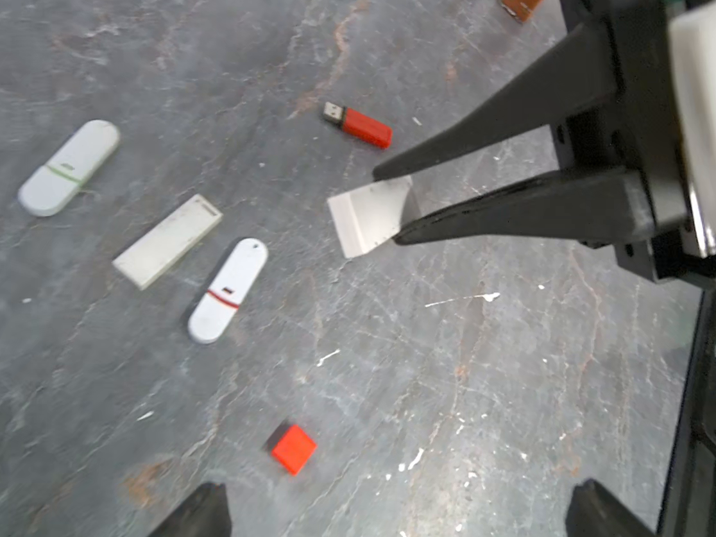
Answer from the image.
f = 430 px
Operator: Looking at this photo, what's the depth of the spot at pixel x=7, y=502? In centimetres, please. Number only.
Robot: 18.2
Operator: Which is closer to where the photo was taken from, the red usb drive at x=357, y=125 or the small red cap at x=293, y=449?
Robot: small red cap
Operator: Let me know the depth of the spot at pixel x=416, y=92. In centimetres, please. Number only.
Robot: 37.1
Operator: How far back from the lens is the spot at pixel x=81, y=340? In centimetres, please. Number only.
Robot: 21.1
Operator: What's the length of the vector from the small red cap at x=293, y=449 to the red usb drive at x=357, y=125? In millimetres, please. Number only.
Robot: 209
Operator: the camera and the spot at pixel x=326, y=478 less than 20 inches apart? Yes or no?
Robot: yes
